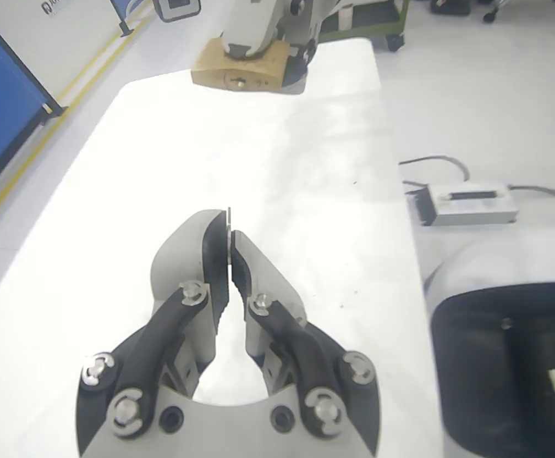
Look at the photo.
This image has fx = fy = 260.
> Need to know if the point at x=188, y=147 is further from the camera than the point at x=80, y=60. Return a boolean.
False
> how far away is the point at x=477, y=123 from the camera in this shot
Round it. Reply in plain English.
Looking through the camera, the point at x=477, y=123 is about 1.2 m away.
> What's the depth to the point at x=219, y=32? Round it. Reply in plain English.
The point at x=219, y=32 appears at a camera distance of 2.3 m.
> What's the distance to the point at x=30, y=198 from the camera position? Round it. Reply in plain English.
From the viewpoint of this photo, the point at x=30, y=198 is 1.4 m away.
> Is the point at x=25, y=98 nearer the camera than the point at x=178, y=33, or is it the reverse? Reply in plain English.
Between the point at x=178, y=33 and the point at x=25, y=98, the nearer to the camera turns out to be the point at x=25, y=98.
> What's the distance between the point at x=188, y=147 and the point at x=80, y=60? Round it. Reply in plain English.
The distance of the point at x=188, y=147 from the point at x=80, y=60 is about 2.7 m.
